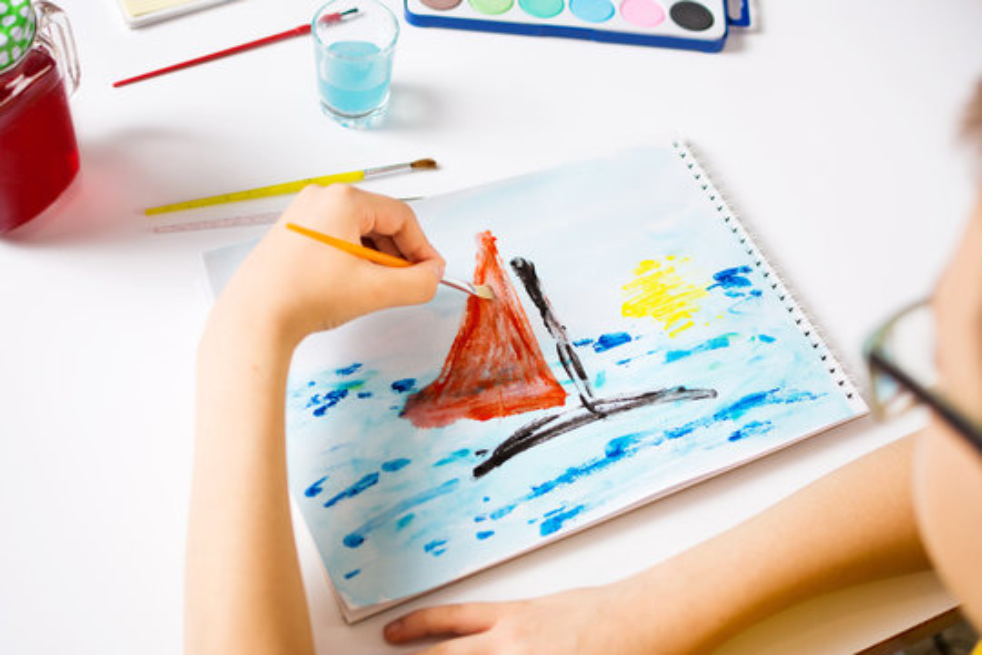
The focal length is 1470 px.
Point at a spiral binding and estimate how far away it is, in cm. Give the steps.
Location: (771, 277)
Edge pixels: (675, 141), (866, 410)
Size in the image = √((866 - 675)² + (410 - 141)²) = 330 px
True size ≈ 19.0 cm
Depth = focal length × true size / size in the image = 1470 × 19.0 / 330 = 84.6 cm
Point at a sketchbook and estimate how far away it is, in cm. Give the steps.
Location: (550, 373)
Edge pixels: (293, 493), (773, 270)
Size in the image = √((773 - 293)² + (493 - 270)²) = 529 px
True size ≈ 29.2 cm
Depth = focal length × true size / size in the image = 1470 × 29.2 / 529 = 81.1 cm
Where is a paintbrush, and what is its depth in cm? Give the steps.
Location: (297, 184)
Edge pixels: (148, 213), (435, 162)
Size in the image = √((435 - 148)² + (213 - 162)²) = 291 px
True size ≈ 17.3 cm
Depth = focal length × true size / size in the image = 1470 × 17.3 / 291 = 87.4 cm
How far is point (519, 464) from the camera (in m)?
0.779
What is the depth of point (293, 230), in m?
0.793
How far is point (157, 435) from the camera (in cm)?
78.0
